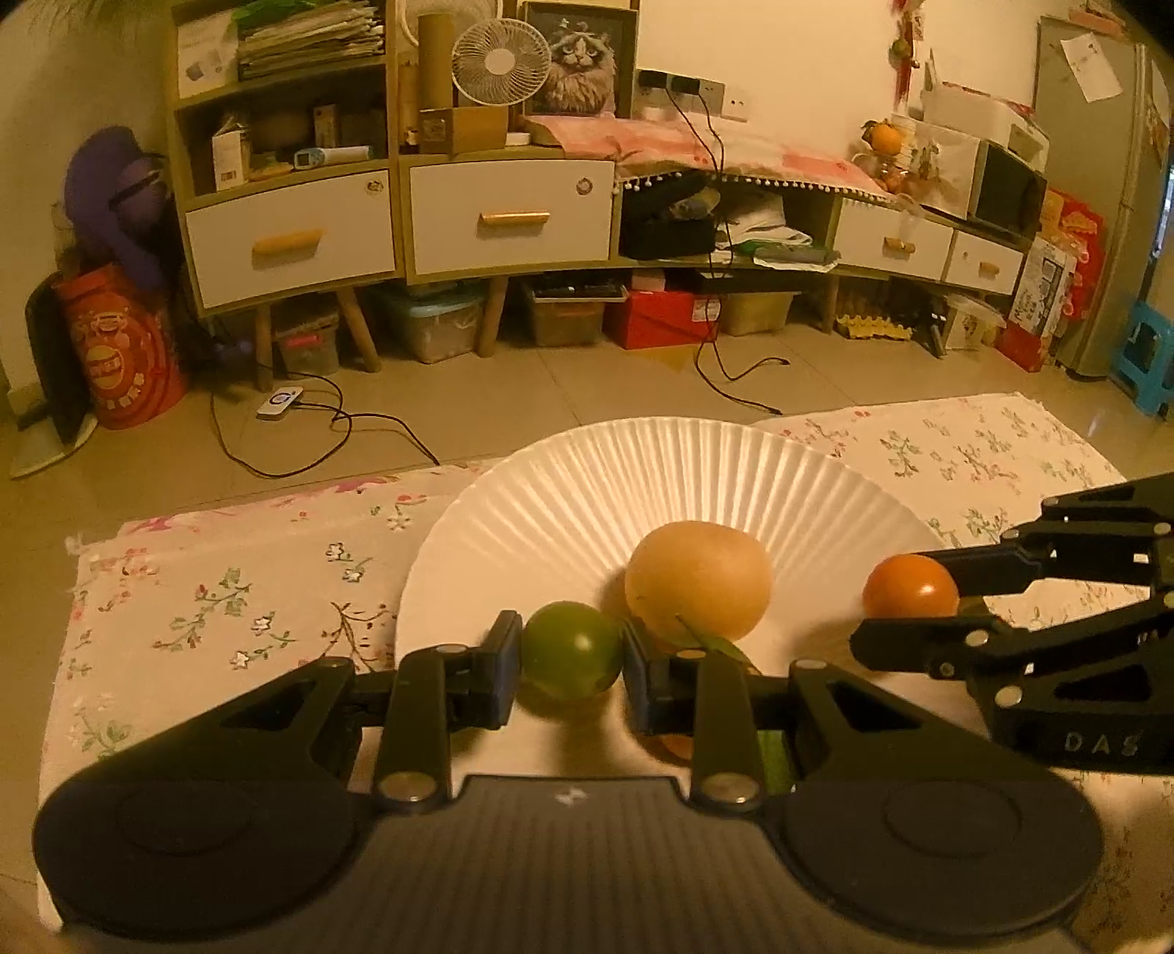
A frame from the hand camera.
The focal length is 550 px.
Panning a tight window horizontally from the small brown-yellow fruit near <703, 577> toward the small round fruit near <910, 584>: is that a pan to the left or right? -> right
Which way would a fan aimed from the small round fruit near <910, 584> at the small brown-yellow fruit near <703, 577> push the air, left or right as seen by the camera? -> left
